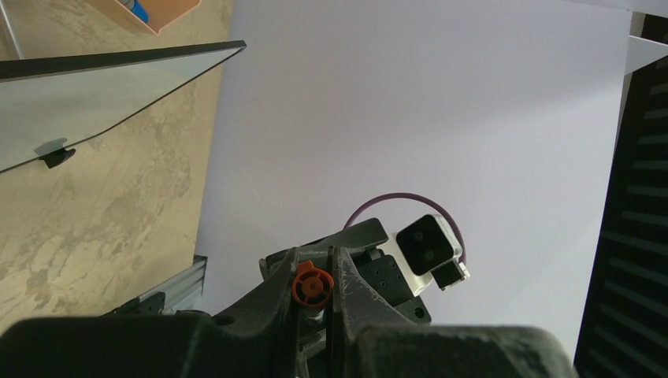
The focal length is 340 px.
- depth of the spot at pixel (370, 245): 26.2 cm
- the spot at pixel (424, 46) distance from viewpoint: 79.5 cm
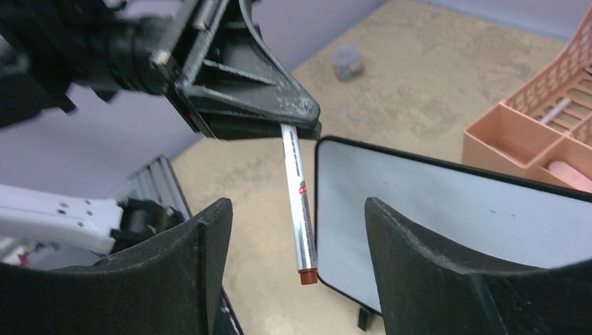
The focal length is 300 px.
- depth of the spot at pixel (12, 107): 22.6 cm
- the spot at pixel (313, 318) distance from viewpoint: 41.1 cm
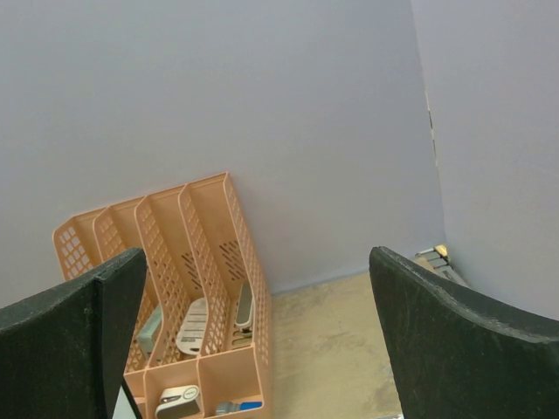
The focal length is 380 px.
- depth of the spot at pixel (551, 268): 45.4 cm
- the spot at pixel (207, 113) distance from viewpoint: 66.9 cm
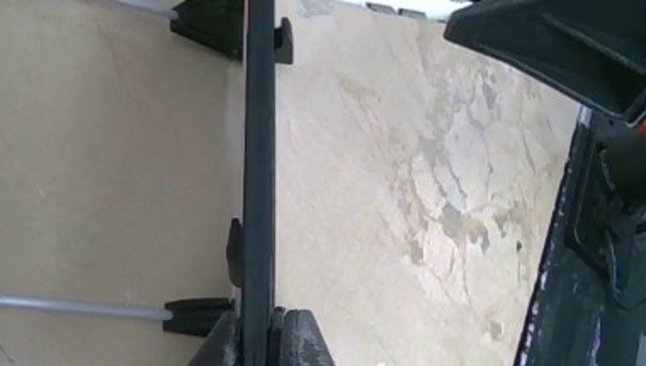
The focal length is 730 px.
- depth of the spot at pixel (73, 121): 33.4 cm
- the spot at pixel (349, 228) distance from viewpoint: 42.3 cm
